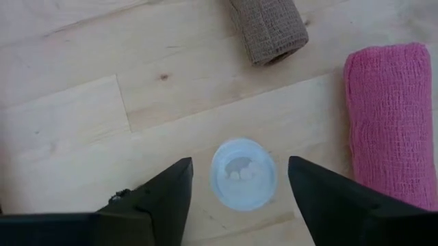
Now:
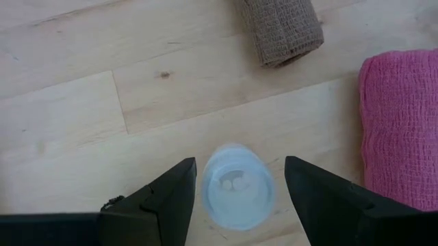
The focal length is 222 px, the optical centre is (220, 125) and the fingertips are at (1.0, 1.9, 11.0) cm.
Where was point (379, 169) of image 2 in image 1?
[364, 156]
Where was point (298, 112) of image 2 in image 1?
[289, 106]
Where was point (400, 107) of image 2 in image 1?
[380, 98]
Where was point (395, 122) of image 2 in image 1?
[377, 112]
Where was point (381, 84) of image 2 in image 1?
[363, 77]
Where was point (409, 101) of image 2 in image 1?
[388, 92]
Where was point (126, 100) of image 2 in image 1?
[129, 101]
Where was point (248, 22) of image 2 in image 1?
[237, 26]
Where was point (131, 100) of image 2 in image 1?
[133, 101]
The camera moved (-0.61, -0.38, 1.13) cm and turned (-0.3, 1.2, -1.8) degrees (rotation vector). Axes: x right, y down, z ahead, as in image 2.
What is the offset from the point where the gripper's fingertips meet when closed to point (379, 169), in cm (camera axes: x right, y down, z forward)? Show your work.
Same point in image 1: (364, 156)
Lens distortion: small
Without the rotation = (364, 156) rotated by (0.3, -1.2, 1.8) degrees = (356, 159)
Shift in x = 356 - 379 = -23 px
Pixels from centre = 356 - 220 = 136 px
Depth = (focal length · move right - pixels from centre · move ahead) / shift = (222 · (-0.61) - 136 · 1.13) / (-23) = (-135.42 - 153.68) / (-23) = -289.1 / (-23) = 12.6 cm
Right of the camera = (x - centre x) · depth / focal length = (379 - 220) · 12.6 / 222 = 9.0 cm
Down from the camera = (y - centre y) · depth / focal length = (169 - 125) · 12.6 / 222 = 2.5 cm
From the fingertips = (right, down, depth) - fingertips = (9.0, 2.5, 12.6) - (1.0, 1.9, 11.0) = (8.0, 0.6, 1.6) cm
Would the fingertips close on that exact spot? no
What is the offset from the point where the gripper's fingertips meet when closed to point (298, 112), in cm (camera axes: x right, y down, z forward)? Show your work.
Same point in image 1: (289, 106)
Lens distortion: small
Without the rotation = (289, 106) rotated by (0.3, -1.2, 1.8) degrees = (285, 107)
Shift in x = 285 - 298 = -13 px
Pixels from centre = 285 - 220 = 65 px
Depth = (focal length · move right - pixels from centre · move ahead) / shift = (222 · (-0.61) - 65 · 1.13) / (-13) = (-135.42 - 73.45) / (-13) = -208.87 / (-13) = 16.1 cm
Right of the camera = (x - centre x) · depth / focal length = (298 - 220) · 16.1 / 222 = 5.7 cm
Down from the camera = (y - centre y) · depth / focal length = (112 - 125) · 16.1 / 222 = -0.9 cm
From the fingertips = (right, down, depth) - fingertips = (5.7, -0.9, 16.1) - (1.0, 1.9, 11.0) = (4.7, -2.8, 5.1) cm
Would the fingertips close on that exact spot? no
